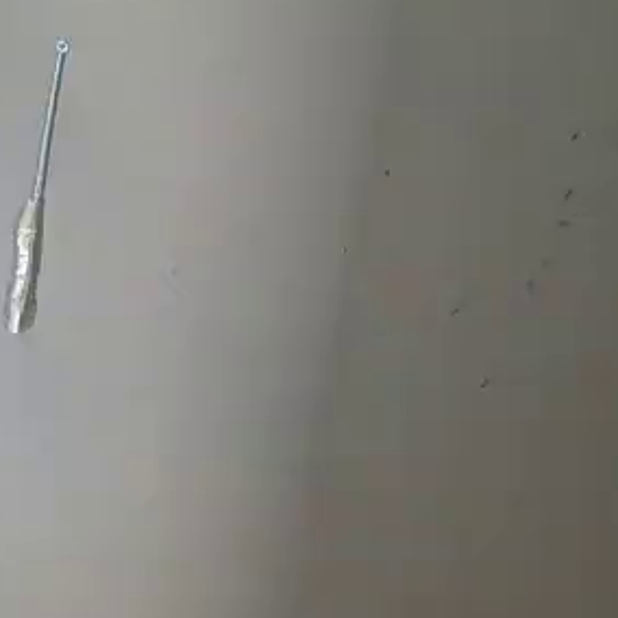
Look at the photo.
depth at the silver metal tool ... 57.4 centimetres
